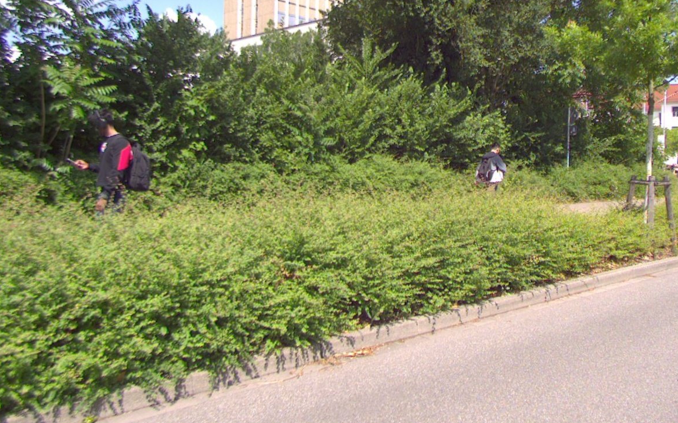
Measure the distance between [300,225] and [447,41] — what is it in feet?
47.7

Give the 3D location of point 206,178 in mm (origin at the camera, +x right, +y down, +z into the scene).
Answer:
(-2452, -616, 10984)

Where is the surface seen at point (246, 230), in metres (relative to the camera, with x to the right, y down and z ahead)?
(-0.82, 0.16, 5.37)

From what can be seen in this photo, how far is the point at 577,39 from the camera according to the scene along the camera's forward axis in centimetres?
923

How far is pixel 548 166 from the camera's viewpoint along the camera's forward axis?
18.8m

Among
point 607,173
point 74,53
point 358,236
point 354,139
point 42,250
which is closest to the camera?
point 42,250

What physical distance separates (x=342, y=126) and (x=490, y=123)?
580cm

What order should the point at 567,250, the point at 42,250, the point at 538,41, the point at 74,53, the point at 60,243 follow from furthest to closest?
the point at 538,41 → the point at 74,53 → the point at 567,250 → the point at 60,243 → the point at 42,250

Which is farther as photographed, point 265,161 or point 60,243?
point 265,161

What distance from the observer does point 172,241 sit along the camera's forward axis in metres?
4.42

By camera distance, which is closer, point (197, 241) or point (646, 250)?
point (197, 241)

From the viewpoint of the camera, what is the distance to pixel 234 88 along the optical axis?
1167cm

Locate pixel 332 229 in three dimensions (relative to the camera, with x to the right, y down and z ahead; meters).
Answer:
(-0.05, 0.15, 5.02)

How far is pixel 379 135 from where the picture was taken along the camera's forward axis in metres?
15.5

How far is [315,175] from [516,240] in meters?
6.63

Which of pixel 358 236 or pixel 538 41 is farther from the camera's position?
pixel 538 41

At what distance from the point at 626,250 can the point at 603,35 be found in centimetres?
406

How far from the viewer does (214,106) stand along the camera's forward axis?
11.8 meters

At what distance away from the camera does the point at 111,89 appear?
33.4 ft

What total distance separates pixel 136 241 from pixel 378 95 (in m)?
10.7

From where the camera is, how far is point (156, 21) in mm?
11389

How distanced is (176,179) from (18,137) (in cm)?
249

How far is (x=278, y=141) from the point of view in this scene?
40.6 ft
